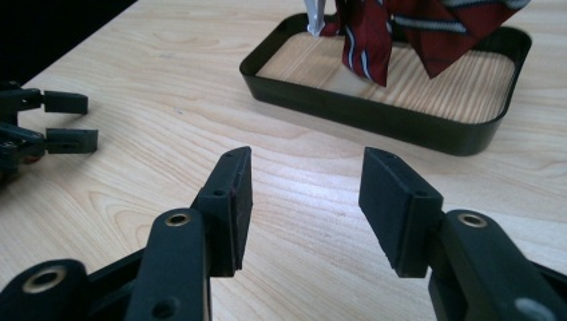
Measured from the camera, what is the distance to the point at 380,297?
0.487 ft

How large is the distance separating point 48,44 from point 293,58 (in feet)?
2.586

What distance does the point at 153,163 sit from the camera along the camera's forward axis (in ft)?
0.840

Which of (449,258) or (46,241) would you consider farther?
(46,241)

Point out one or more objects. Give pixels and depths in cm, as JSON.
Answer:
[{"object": "fabric", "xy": [428, 31], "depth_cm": 16.4}]

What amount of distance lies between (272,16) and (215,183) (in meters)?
0.336

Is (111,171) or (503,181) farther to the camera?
(111,171)

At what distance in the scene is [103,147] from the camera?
291 millimetres

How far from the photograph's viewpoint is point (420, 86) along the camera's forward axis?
0.706ft

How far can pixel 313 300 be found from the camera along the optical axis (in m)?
0.156

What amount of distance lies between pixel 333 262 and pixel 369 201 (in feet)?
0.261

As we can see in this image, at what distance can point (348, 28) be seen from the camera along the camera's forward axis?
229 millimetres

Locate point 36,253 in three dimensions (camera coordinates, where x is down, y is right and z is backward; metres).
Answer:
(0.074, -0.195, -0.228)

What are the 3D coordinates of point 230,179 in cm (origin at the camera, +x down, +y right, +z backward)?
(0.5, -1.5, -8.1)

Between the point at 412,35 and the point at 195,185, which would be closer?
the point at 412,35

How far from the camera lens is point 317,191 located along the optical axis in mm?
195

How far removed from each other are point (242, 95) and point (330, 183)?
135 mm

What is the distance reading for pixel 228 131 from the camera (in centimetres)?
25.4
